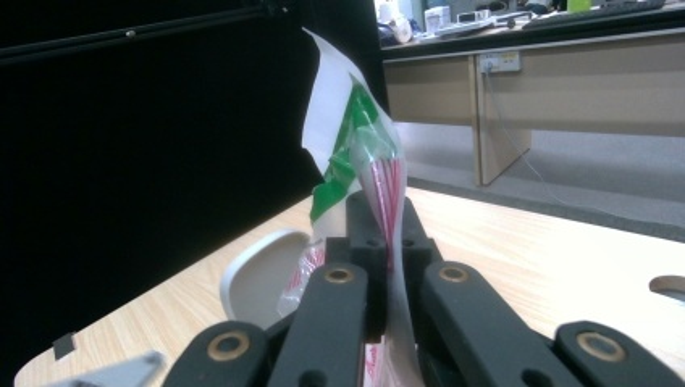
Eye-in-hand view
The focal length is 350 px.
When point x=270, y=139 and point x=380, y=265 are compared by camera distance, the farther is point x=270, y=139.
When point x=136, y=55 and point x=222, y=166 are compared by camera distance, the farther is point x=222, y=166.
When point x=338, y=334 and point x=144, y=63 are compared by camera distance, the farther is point x=144, y=63.
